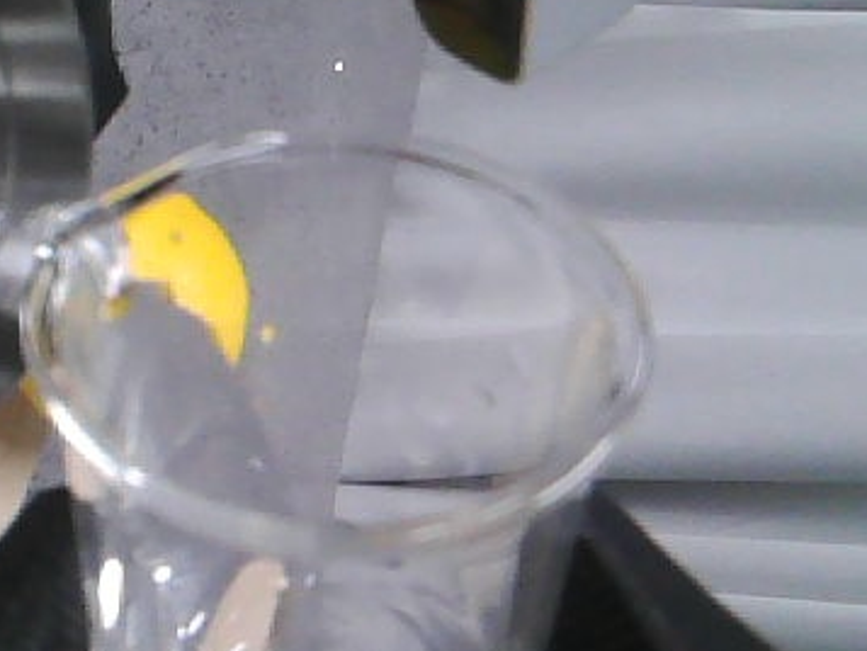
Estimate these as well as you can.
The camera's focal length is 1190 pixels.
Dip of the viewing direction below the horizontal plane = 14°
